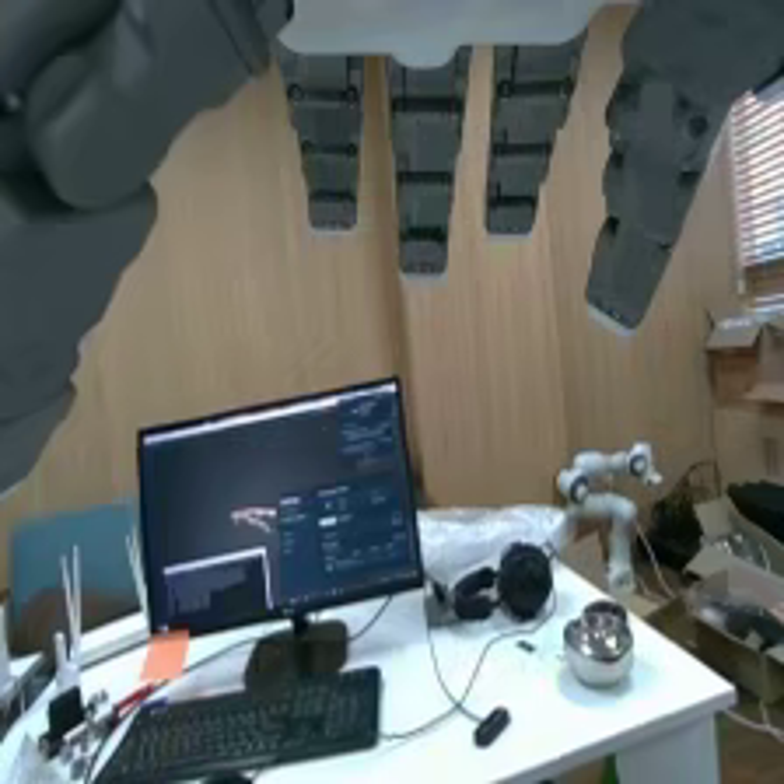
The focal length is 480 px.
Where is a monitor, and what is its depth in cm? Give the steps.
Pixel: (292, 509)
Endpoints: (143, 534), (414, 500)
Span in pixels = √((414 - 143)² + (534 - 500)²) = 273 px
Real span ≈ 54.3 cm
Depth = focal length · real span / span in pixels = 480 · 54.3 / 273 = 95.5 cm
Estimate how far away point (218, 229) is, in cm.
263.4
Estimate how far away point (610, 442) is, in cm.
301.8
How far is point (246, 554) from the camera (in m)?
0.95
